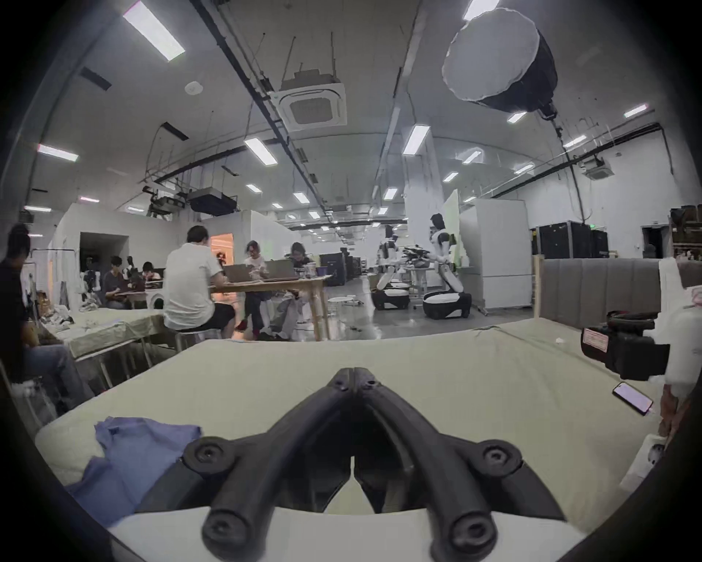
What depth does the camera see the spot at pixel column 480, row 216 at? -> 265.1cm
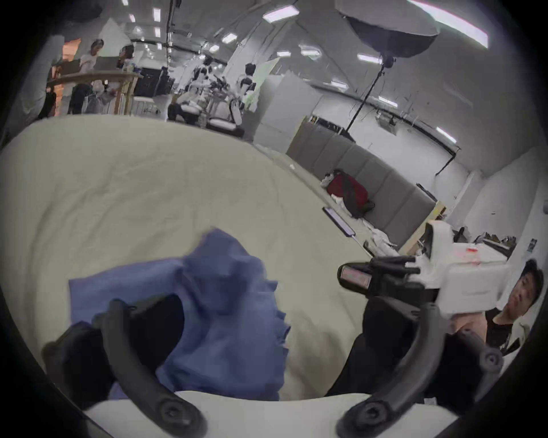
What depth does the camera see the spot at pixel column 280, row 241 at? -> 33.0cm
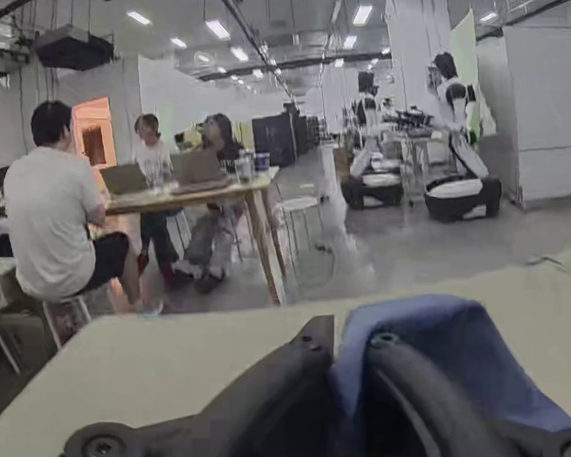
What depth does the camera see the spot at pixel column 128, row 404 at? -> 65.6cm
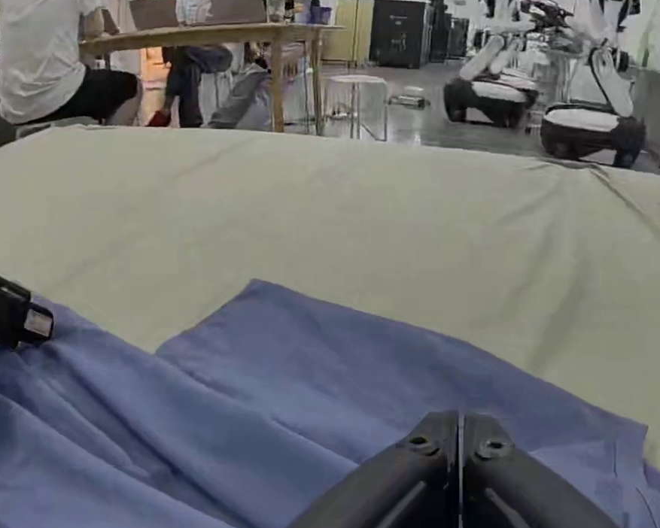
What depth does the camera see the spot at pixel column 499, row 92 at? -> 308.7cm
